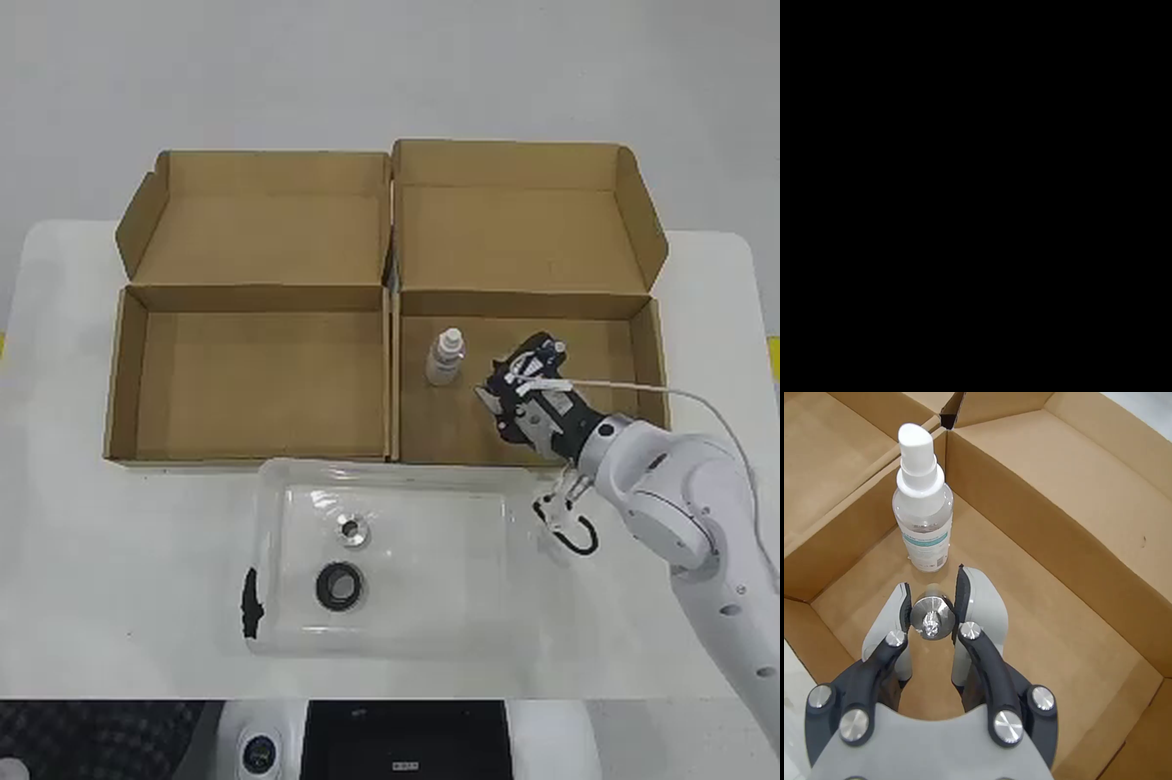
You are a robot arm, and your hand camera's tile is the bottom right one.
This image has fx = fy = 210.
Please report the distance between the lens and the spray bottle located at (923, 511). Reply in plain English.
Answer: About 11.7 centimeters.
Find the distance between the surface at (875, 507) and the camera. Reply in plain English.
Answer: Looks like 17.7 centimeters.
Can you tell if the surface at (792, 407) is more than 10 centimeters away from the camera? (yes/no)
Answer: Yes
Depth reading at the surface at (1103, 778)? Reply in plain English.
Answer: Its depth is about 18.7 centimeters.
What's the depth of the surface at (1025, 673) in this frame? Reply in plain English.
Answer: That's 20.4 centimeters.
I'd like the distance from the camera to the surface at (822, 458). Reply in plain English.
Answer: 22.4 centimeters, roughly.
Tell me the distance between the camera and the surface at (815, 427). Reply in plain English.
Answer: The camera is 23.4 centimeters from the surface at (815, 427).
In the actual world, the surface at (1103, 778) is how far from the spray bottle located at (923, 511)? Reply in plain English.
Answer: Roughly 26.7 centimeters in a straight line.
